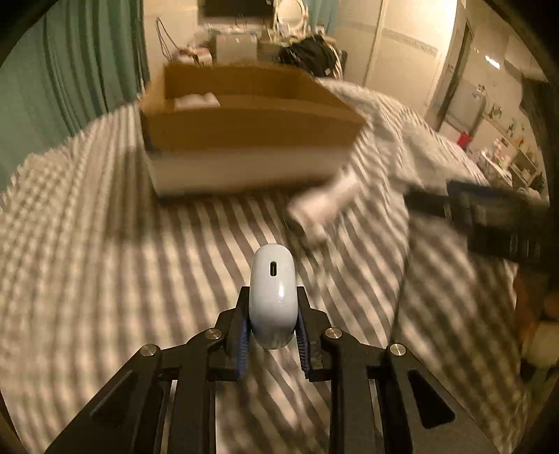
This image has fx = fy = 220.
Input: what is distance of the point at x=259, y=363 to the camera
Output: Looks like 13.5 centimeters.
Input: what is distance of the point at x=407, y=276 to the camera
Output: Looks like 17.1 centimeters.
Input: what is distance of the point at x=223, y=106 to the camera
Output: Looks like 13.0 centimeters.
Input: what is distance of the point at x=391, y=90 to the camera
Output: Looks like 171.0 centimeters.
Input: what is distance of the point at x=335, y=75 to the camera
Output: Looks like 120.4 centimeters.
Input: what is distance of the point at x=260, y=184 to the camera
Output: Looks like 21.6 centimeters.
